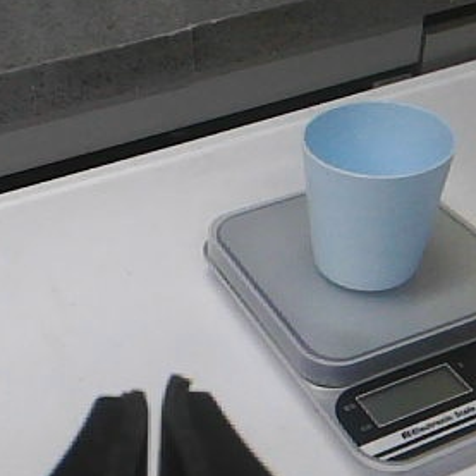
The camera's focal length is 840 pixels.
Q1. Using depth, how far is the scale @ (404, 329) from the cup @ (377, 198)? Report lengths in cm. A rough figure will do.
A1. 7

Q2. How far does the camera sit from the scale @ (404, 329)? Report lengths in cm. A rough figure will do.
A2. 44

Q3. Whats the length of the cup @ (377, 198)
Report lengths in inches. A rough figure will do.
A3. 4

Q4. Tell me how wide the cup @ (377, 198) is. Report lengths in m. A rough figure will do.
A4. 0.07

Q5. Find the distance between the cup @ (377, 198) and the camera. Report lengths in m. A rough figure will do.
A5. 0.41

